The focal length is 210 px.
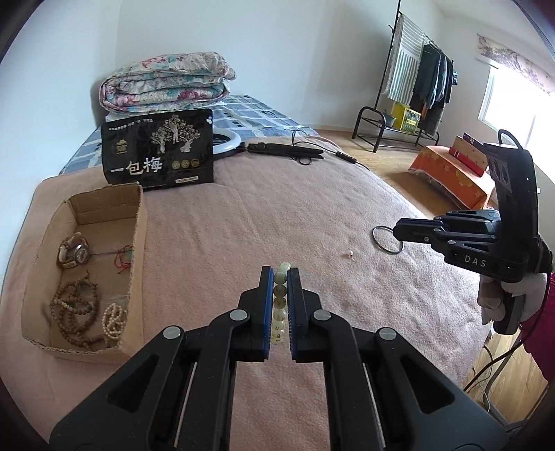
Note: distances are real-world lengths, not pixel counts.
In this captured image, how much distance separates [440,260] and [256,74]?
1.715 meters

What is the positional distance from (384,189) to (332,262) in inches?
12.74

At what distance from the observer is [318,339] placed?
0.218 feet

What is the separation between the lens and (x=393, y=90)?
61.07 inches

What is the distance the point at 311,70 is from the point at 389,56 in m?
0.767

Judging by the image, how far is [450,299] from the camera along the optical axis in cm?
27.0

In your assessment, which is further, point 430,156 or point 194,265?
point 430,156

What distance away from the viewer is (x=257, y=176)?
18.41 inches

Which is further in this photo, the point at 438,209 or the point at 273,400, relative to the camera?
the point at 438,209

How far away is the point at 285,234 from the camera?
13.42 inches

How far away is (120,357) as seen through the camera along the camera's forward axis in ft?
0.405

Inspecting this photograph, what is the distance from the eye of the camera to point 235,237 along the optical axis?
320 millimetres

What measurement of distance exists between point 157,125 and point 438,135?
130.69 inches

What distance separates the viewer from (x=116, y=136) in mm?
301

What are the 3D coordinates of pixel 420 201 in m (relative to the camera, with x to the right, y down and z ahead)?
(0.967, -0.121, 1.223)

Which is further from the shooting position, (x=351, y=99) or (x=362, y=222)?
(x=351, y=99)

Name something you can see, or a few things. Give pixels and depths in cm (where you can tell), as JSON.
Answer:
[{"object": "open cardboard box", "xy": [137, 243], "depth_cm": 21.8}, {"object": "pink blanket", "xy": [243, 222], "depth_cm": 34.7}, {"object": "pale green bead bracelet", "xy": [280, 302]}]

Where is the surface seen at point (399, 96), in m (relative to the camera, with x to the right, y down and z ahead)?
(1.215, -1.224, 1.624)
